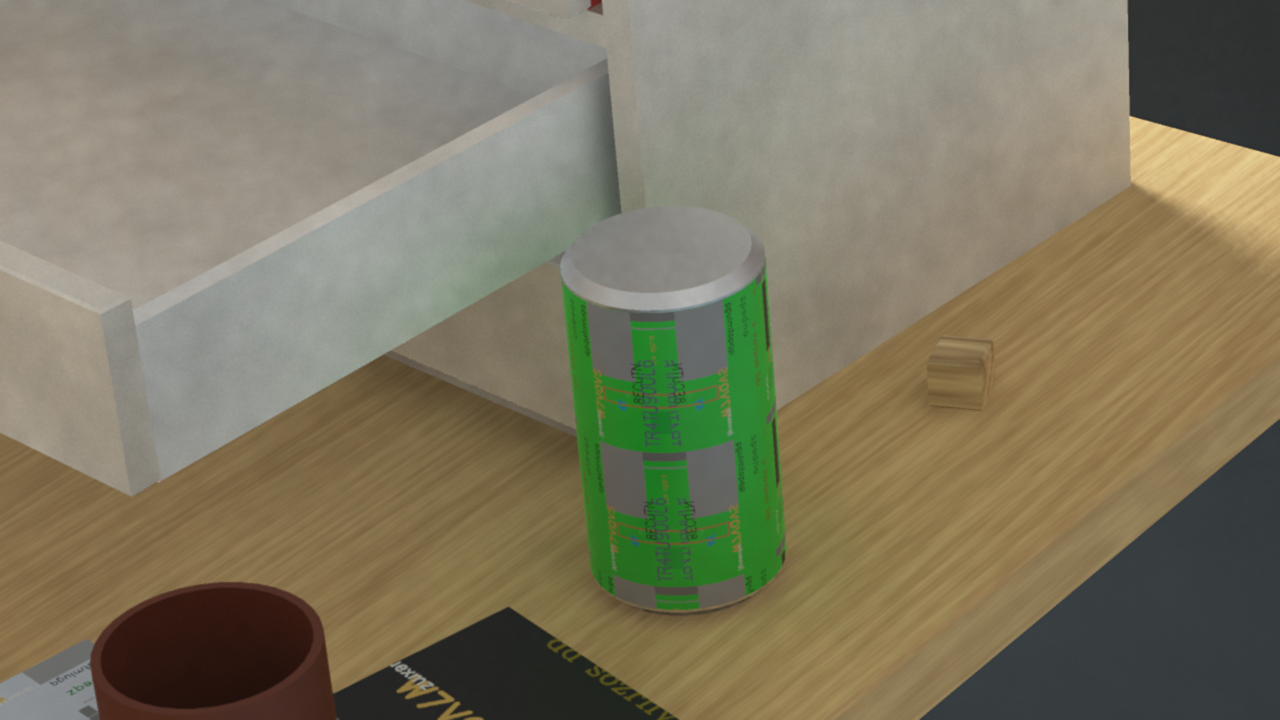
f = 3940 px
Estimate the distance from the camera to the can at column 675, row 408. I need it in metres.
Answer: approximately 1.25m
Estimate the distance from the camera to the spot at column 1017, row 78. I need it in metres.
Answer: approximately 1.45m
Estimate the distance from the camera to the spot at column 252, row 198. I need it in metres.
Answer: approximately 1.37m
Estimate the distance from the camera to the spot at column 625, row 451. I need it in metres.
Answer: approximately 1.27m
Estimate the distance from the camera to the spot at column 732, row 26. I need it in metres.
Answer: approximately 1.32m
